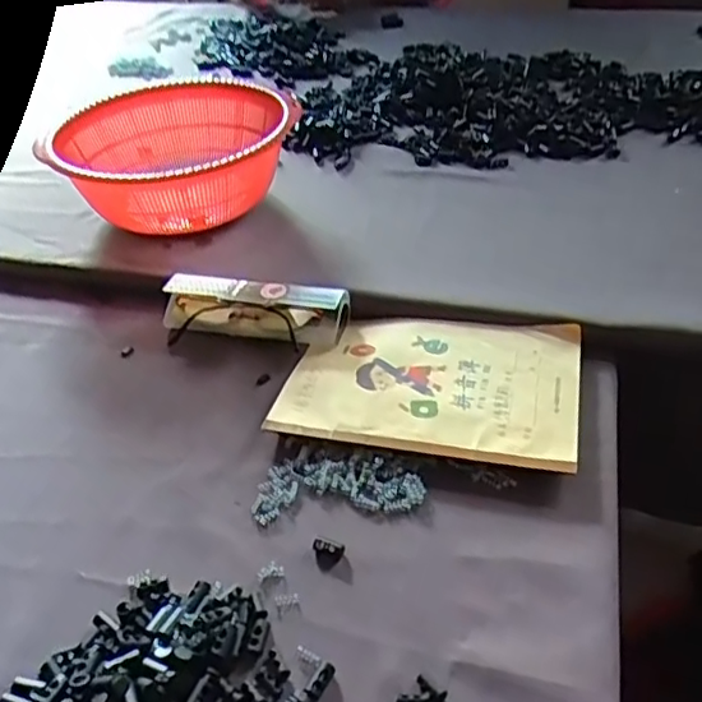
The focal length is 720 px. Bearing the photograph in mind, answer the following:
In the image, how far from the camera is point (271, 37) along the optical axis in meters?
1.150

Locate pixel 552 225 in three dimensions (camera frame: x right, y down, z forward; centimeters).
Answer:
(22.8, -14.3, 82.2)

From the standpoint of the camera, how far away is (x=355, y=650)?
38.8cm

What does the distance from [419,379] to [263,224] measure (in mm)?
285

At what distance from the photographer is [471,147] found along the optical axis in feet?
2.640

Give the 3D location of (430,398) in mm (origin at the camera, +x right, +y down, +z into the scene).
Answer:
(57, 34, 515)

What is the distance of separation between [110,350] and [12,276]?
0.164m

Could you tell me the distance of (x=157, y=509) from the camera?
471 mm

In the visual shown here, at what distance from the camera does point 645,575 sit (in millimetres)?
753

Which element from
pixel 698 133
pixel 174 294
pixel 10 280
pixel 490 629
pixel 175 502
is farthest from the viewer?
pixel 698 133

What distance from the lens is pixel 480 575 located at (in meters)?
0.418

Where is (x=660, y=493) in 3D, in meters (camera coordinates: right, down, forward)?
(0.302, 0.139, 0.706)

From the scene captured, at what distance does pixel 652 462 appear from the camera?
0.679 meters

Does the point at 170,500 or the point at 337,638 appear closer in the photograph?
the point at 337,638

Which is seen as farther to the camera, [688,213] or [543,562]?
[688,213]

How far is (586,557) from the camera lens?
419 millimetres

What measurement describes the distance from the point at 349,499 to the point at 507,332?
194 millimetres

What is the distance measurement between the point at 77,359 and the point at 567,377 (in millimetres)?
392

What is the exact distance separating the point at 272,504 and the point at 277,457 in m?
0.039

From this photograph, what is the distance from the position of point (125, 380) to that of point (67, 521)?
0.136 meters

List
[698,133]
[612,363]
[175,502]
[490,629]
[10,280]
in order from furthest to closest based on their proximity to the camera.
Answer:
1. [698,133]
2. [10,280]
3. [612,363]
4. [175,502]
5. [490,629]

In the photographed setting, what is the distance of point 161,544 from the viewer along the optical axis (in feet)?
1.468

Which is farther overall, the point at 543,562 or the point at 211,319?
the point at 211,319
